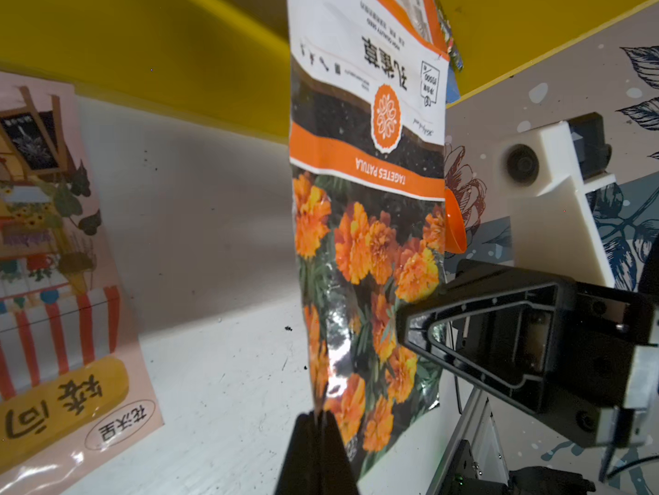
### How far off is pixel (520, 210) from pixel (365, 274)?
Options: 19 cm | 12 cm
12 cm

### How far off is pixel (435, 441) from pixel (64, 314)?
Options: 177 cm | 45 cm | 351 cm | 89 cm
45 cm

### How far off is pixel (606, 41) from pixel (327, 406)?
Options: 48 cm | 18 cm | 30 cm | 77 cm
77 cm

